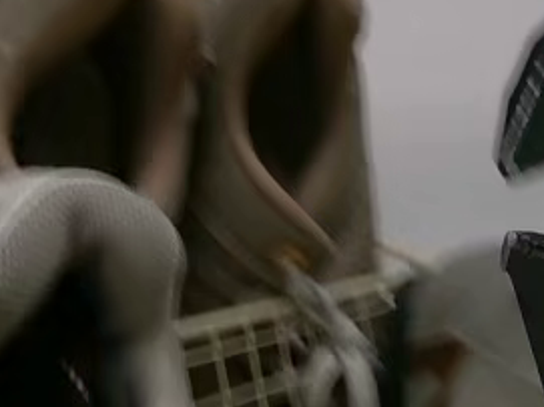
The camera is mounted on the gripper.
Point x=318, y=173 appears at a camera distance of 22.8 centimetres.
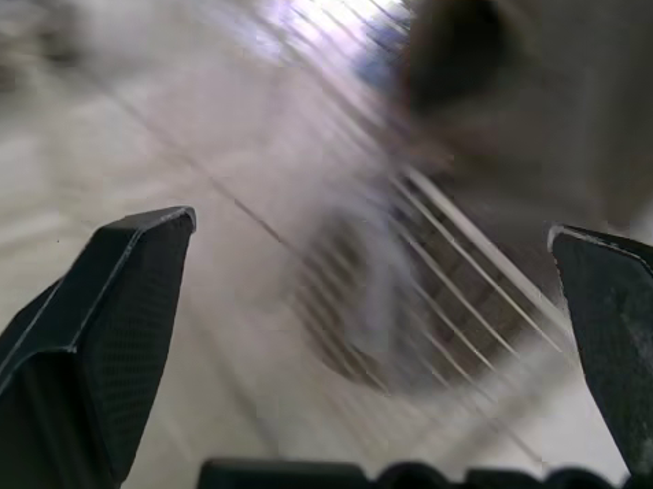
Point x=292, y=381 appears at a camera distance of 27.5 centimetres.
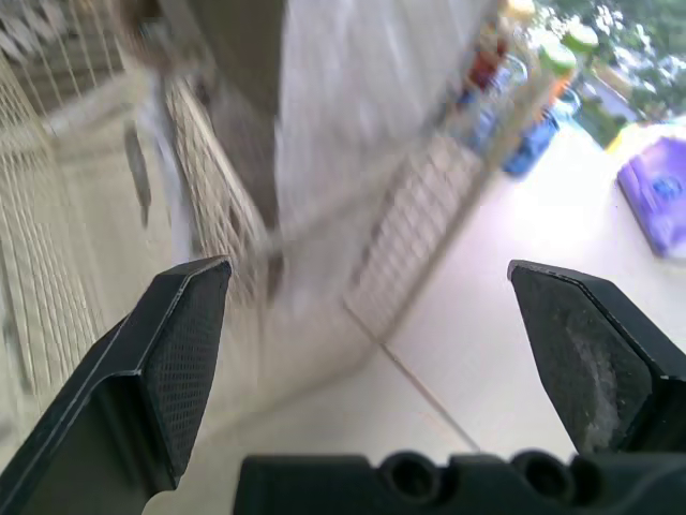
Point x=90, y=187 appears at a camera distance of 31.2 centimetres.
